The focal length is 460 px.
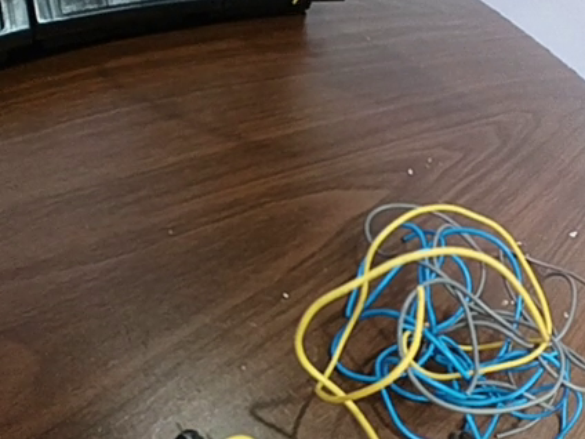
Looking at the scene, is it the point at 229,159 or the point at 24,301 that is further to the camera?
the point at 229,159

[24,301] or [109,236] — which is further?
[109,236]

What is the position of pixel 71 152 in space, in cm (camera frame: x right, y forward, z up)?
(-10.2, 19.5, 3.0)

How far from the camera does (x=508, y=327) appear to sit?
19.7 cm

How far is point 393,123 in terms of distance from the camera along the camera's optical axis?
11.23 inches

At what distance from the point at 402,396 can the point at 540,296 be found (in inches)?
4.30

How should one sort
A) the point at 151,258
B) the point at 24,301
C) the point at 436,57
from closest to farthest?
the point at 24,301, the point at 151,258, the point at 436,57

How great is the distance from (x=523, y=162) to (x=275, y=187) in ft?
0.66

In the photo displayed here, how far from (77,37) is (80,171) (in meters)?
0.10

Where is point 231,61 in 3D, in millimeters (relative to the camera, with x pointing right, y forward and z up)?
(-39, 279, 99)

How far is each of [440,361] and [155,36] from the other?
251mm

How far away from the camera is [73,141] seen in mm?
200

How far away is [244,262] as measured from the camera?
185 millimetres

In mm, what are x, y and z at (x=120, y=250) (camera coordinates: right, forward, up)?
(-66, 171, -12)

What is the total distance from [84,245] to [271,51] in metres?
0.19

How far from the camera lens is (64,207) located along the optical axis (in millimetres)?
176

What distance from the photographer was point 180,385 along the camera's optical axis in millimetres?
144

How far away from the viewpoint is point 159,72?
0.824 ft

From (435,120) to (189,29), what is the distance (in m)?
0.18

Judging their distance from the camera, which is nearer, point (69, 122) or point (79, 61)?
point (69, 122)

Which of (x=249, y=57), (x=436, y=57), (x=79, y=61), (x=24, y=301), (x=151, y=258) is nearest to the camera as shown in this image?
(x=24, y=301)

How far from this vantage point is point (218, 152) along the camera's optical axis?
0.729ft

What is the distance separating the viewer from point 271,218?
0.20m
